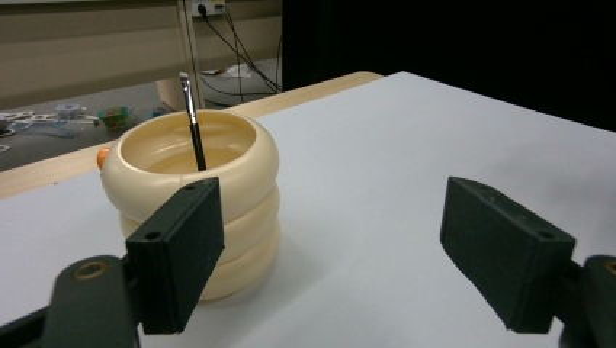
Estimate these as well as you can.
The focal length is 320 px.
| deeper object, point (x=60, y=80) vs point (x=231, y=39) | point (x=231, y=39) |
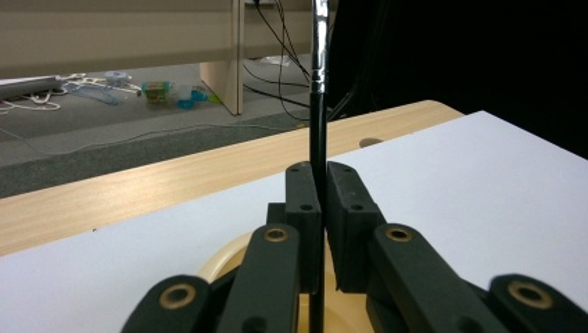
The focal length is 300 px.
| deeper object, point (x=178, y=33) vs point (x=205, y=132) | point (x=205, y=132) |
